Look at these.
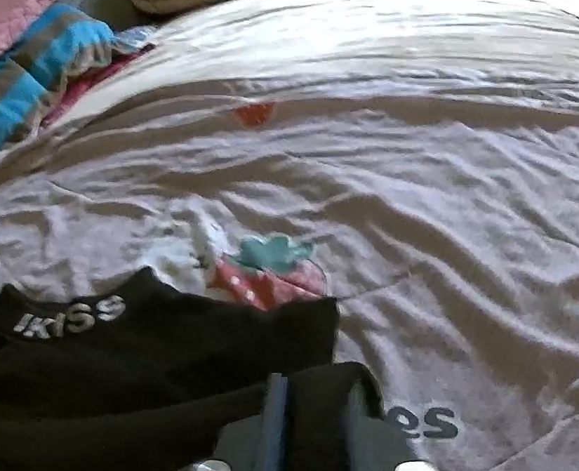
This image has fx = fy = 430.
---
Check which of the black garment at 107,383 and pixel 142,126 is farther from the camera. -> pixel 142,126
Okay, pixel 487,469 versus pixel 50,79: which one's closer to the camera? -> pixel 487,469
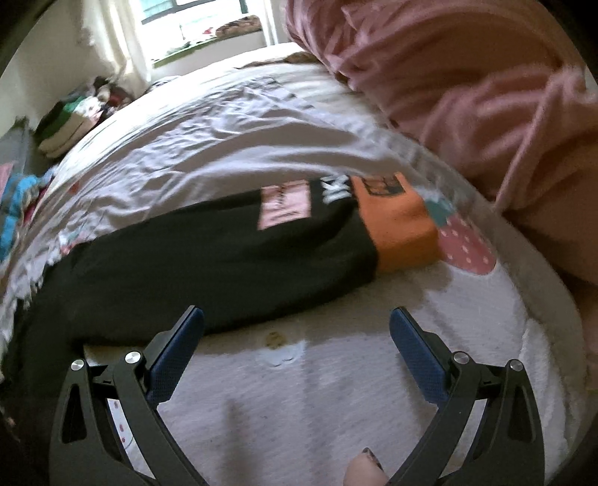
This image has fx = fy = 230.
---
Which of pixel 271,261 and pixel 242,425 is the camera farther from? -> pixel 271,261
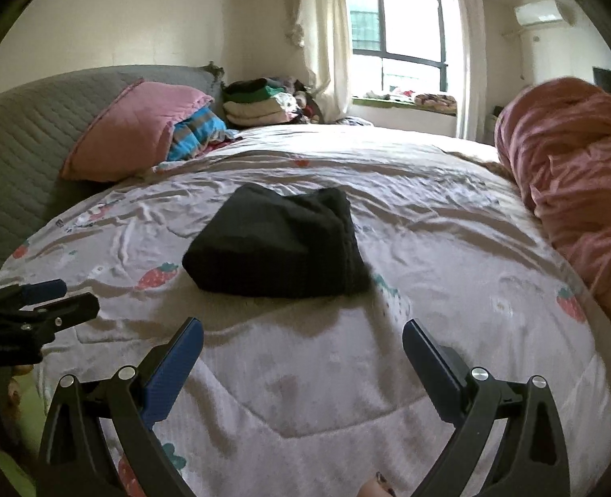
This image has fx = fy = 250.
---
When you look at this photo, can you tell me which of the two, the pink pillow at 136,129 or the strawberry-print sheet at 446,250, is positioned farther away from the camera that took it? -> pink pillow
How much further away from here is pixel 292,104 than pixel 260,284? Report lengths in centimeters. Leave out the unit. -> 148.8
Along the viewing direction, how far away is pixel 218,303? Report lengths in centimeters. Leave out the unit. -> 24.7
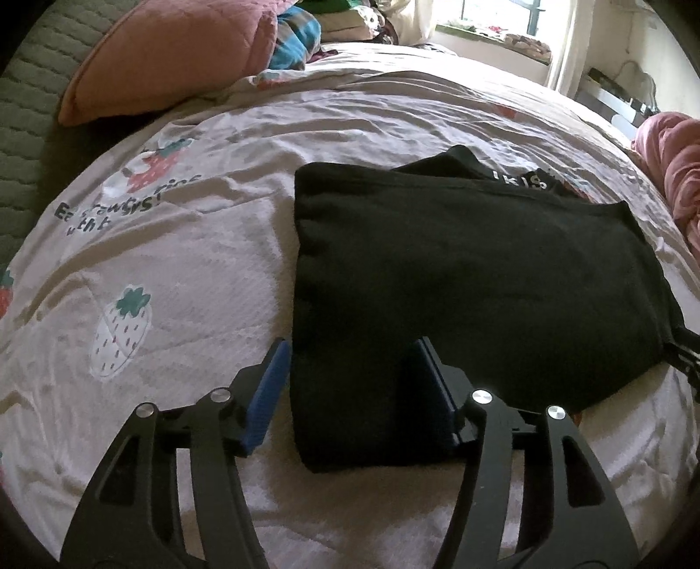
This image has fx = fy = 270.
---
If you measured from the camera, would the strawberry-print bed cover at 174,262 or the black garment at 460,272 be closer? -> black garment
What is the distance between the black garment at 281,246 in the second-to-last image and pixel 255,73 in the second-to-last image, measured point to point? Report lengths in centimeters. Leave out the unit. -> 284.8
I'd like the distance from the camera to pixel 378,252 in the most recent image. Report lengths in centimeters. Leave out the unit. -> 15.5
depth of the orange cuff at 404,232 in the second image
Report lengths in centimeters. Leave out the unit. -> 13.2
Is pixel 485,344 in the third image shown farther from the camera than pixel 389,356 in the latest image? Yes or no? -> Yes.
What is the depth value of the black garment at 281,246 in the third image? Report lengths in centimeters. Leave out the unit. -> 25.3
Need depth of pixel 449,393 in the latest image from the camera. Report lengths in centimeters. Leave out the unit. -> 7.7
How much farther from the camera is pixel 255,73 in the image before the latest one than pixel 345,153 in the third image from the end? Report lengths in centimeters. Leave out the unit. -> 203.5
